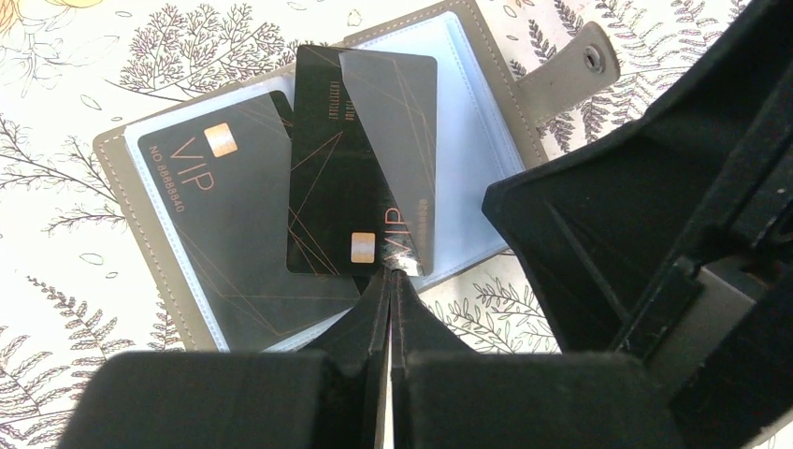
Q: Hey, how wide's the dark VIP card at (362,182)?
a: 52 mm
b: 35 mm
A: a: 52 mm
